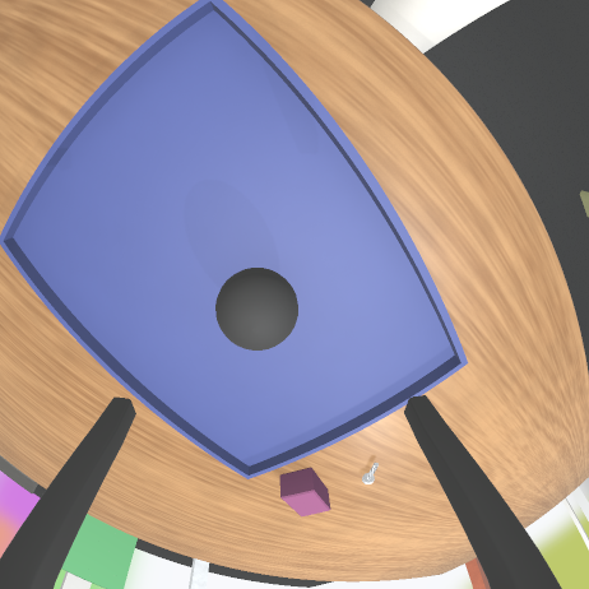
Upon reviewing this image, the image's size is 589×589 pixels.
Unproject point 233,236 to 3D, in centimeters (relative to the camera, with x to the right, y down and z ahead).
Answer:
(-3.1, -3.0, 14.6)

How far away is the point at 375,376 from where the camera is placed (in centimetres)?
18.9

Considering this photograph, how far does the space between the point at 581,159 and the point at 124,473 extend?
2.185m

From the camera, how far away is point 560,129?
36.56 inches

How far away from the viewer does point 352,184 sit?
0.139 meters

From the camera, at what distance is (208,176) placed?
0.133 metres

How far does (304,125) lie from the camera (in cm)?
12.6

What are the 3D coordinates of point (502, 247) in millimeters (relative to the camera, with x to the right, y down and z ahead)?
(138, -29, 161)

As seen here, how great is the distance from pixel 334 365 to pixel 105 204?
0.166 metres

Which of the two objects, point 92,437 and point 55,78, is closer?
point 92,437

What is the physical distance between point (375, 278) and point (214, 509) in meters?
0.305

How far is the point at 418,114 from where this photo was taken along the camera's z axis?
0.128 meters

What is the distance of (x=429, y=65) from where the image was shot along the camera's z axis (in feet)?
0.380

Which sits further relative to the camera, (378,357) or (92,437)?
(378,357)

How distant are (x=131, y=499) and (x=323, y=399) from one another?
0.949ft

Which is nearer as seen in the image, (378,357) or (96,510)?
(378,357)

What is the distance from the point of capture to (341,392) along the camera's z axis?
19.3 cm
